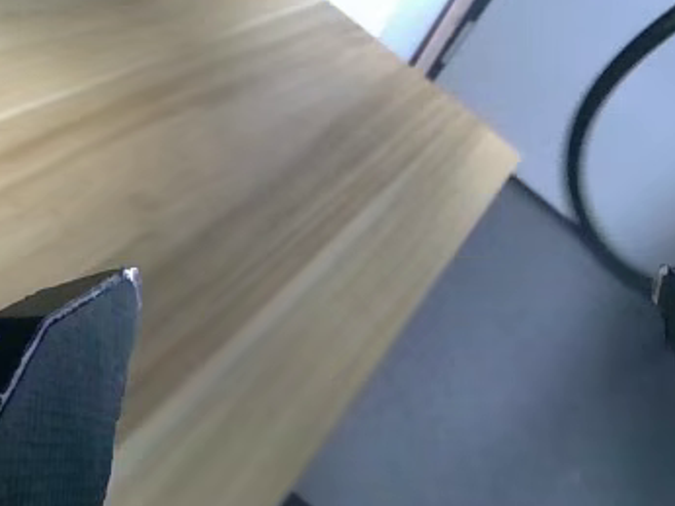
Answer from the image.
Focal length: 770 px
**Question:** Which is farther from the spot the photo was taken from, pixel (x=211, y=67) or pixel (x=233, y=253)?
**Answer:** Pixel (x=211, y=67)

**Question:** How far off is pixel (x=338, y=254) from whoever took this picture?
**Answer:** About 38.9 cm

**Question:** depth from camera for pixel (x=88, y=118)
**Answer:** About 36.4 cm

